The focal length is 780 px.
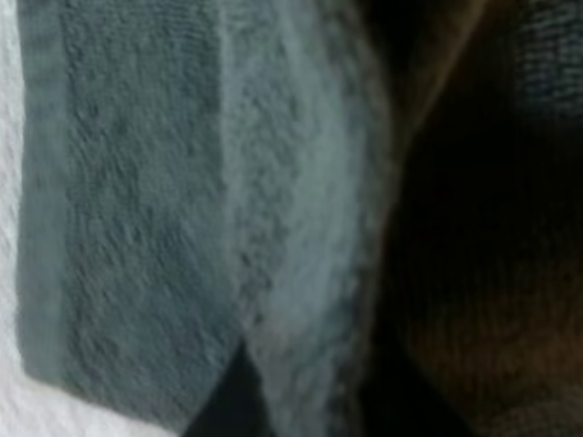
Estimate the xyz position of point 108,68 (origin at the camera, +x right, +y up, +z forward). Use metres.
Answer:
(-0.038, 0.031, 0.158)

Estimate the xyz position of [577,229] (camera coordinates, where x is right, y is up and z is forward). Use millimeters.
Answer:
(48, -2, 133)

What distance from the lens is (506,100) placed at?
0.428 feet

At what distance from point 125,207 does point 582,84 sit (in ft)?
0.312

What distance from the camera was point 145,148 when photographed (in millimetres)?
164

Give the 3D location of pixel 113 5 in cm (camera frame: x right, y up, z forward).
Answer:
(-3.5, 4.2, 15.3)

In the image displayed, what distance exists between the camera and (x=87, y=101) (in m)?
0.162

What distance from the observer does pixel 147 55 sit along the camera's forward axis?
0.156 metres

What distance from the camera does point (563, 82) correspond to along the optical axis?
0.422ft

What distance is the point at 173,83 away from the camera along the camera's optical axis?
0.512 ft

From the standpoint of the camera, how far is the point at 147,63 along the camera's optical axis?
157 mm

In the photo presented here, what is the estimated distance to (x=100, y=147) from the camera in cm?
16.6

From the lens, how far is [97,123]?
16.3cm
